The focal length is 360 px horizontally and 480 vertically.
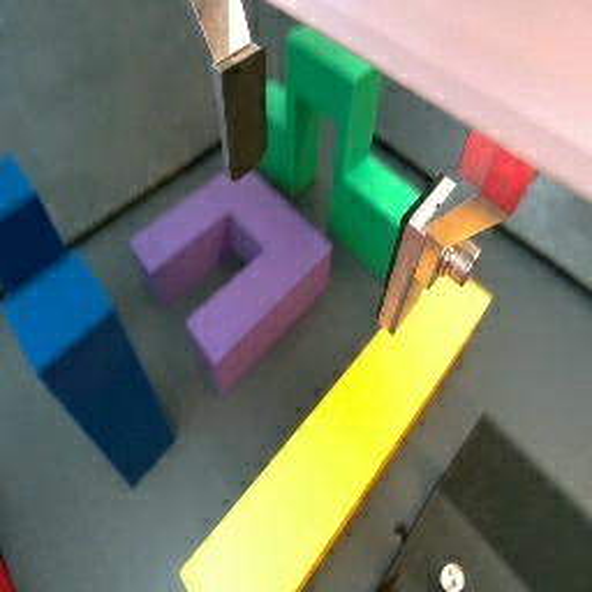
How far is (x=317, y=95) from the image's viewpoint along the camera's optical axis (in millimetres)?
243

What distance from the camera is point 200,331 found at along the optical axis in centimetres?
21.5

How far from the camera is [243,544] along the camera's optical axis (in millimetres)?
155

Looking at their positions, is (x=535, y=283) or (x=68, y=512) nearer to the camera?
(x=68, y=512)

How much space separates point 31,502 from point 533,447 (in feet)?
0.950

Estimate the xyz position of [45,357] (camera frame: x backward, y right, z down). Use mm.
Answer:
(-125, -85, 15)

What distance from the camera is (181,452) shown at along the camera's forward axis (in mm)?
211

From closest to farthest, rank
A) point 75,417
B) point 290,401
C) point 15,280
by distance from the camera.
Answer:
point 75,417 < point 15,280 < point 290,401

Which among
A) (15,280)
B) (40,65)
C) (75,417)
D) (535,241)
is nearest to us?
(75,417)

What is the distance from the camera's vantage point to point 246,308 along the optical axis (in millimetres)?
223

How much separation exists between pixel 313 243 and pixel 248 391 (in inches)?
3.39

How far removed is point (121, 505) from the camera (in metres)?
0.197

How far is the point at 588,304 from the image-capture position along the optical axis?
26.7cm

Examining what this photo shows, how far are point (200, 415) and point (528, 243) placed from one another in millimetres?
266

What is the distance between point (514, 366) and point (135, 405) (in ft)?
0.772

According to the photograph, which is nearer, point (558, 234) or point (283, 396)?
point (283, 396)

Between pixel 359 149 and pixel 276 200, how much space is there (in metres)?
0.066

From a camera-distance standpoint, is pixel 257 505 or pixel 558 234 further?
pixel 558 234

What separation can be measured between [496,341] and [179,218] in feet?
0.763

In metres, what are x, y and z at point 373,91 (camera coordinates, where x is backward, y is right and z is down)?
(-0.234, 0.055, -0.101)

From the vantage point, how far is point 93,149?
282 mm

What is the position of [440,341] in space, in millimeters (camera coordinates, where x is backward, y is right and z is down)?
(-204, 86, 18)

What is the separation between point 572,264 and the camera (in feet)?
0.893
